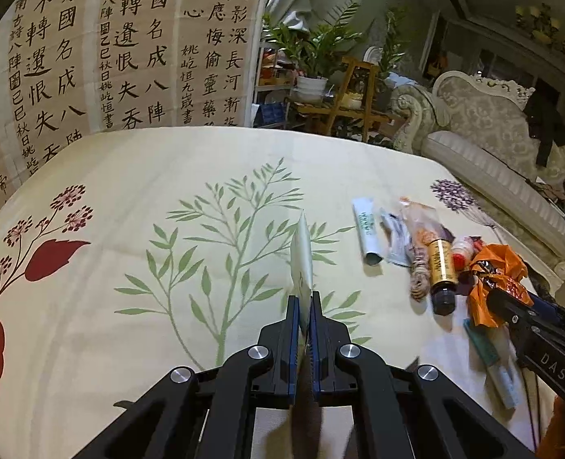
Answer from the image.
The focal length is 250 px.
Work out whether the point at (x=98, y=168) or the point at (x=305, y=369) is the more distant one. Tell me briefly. The point at (x=98, y=168) sits farther back.
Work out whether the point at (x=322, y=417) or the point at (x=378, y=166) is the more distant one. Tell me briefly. The point at (x=378, y=166) sits farther back.
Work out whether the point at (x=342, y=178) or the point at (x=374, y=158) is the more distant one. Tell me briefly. The point at (x=374, y=158) sits farther back.
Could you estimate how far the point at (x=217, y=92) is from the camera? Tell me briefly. Roughly 85.0 cm from the viewpoint.
